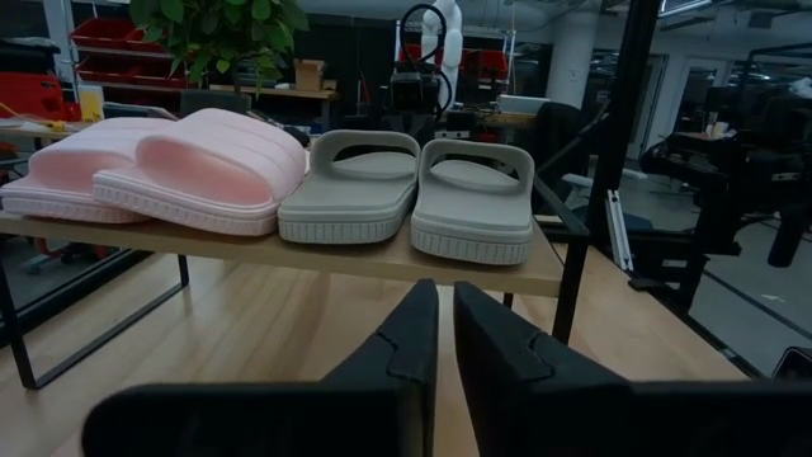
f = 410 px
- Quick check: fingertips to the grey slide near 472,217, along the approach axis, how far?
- 6.0in
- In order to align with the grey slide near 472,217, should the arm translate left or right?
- right
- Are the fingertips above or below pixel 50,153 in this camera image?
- below
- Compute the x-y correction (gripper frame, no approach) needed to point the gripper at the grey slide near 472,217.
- right by 1.2in, down by 1.0in
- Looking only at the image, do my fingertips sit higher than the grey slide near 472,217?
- no
